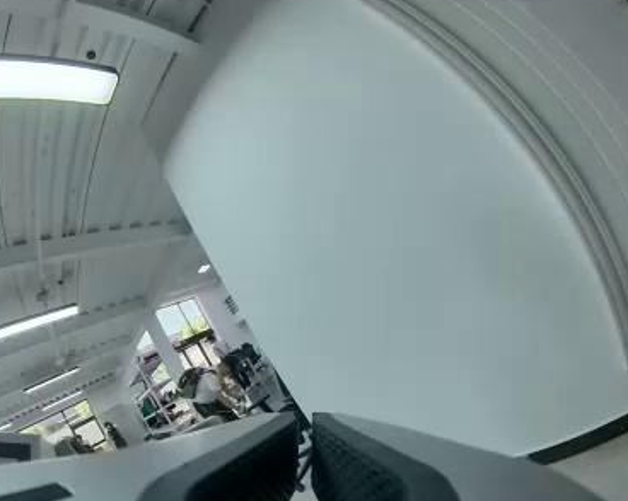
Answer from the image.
What's the depth of the spot at (371, 169) in this frame? Tell me briefly. Estimated at 0.95 m.
How far does the camera sit from the spot at (436, 397)? Tell me briefly. I'd say 0.93 m.
Quick one: the spot at (309, 379) or the spot at (367, 351), which is farther out from the camera? Tell me briefly. I'd go with the spot at (309, 379).
Please identify which of the spot at (203, 207) and the spot at (135, 157) is nearest the camera. Tell me briefly. the spot at (203, 207)
Can you measure the spot at (203, 207) to the spot at (436, 397)? Tell me briefly. ~1.61 m
